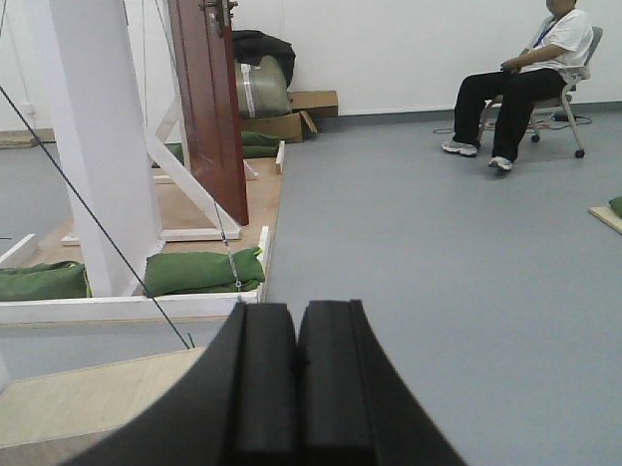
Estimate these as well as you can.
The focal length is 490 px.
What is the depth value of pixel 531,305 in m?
1.77
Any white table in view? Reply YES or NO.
NO
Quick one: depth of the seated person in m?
2.97
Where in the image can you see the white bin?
Not in frame
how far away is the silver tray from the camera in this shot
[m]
Not in view
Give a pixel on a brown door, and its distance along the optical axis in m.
208,104, 2.66 m
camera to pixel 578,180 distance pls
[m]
2.95
